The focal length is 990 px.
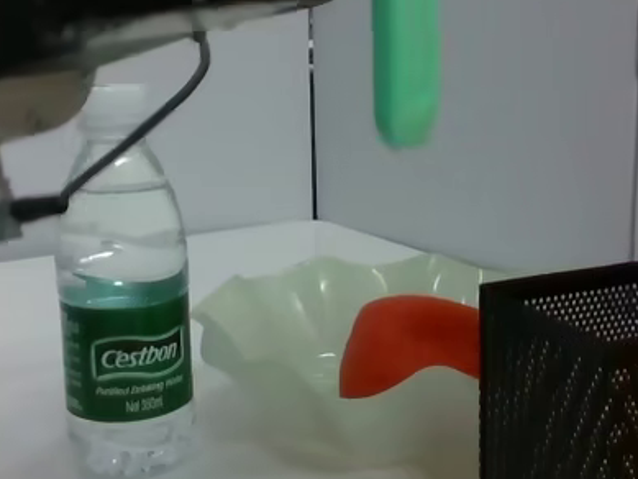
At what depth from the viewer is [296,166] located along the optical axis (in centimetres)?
101.8

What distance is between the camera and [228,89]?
96.8 cm

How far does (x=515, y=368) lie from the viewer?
341 millimetres

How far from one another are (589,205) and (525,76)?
0.112 m

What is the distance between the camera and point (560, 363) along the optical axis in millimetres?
318

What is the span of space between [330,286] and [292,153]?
42.8 cm

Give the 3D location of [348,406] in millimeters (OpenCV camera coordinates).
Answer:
(12, 70, 417)

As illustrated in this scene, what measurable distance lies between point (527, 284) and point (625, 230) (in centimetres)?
35.0

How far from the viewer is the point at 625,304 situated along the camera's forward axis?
0.380m

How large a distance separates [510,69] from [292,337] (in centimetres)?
30.9

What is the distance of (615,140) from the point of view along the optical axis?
68.4cm

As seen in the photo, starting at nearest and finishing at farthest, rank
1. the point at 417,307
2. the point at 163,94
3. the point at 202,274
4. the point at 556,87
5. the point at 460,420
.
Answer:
1. the point at 460,420
2. the point at 417,307
3. the point at 556,87
4. the point at 202,274
5. the point at 163,94

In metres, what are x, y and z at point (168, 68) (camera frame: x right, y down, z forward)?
(-0.143, -0.163, 0.936)

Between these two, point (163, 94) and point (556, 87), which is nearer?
point (556, 87)

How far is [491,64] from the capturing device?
30.68 inches

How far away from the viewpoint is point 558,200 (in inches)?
29.00

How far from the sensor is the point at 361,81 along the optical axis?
3.063 ft

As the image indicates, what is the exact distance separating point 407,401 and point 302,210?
24.61 inches

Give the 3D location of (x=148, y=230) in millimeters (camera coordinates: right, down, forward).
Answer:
(-76, -4, 441)

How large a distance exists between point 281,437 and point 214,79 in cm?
53.4

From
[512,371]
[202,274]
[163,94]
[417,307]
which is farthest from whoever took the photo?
[163,94]

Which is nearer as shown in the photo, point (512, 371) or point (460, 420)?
point (512, 371)

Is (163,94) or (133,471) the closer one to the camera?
(133,471)
